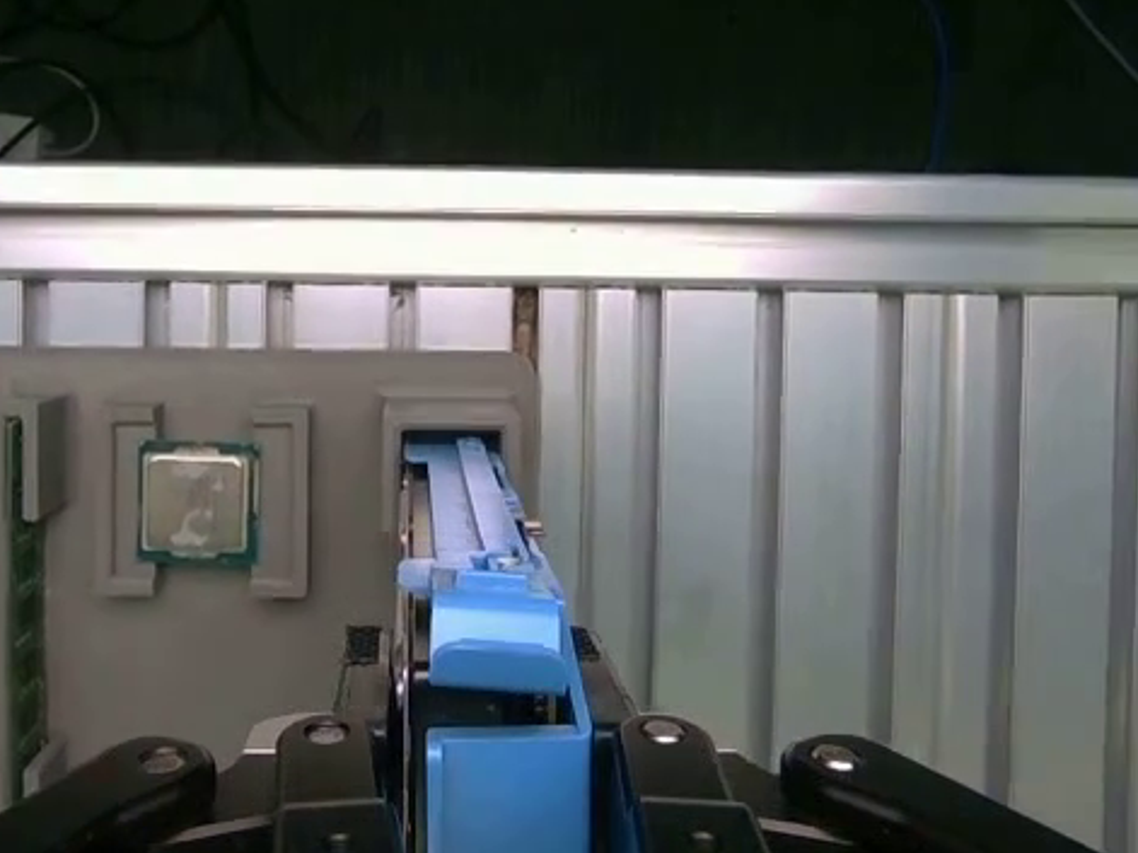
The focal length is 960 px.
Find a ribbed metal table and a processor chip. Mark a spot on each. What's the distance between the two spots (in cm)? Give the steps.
Ribbed metal table: at (863, 501), depth ≈ 31.3 cm
Processor chip: at (199, 506), depth ≈ 29.1 cm
Difference across the image ≈ 21.3 cm
Depth difference = 31.3 − 29.1 = 2.2 cm
Straight-line distance = √(difference across the image² + depth difference²) = √(21.3² + 2.2²) = 21.4 cm
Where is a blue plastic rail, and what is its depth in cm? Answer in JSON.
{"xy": [508, 791], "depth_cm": 11.3}
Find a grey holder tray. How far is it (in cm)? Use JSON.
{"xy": [310, 402], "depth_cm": 30.2}
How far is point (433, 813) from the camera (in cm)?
11.4
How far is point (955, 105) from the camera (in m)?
1.14
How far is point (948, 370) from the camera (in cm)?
31.3
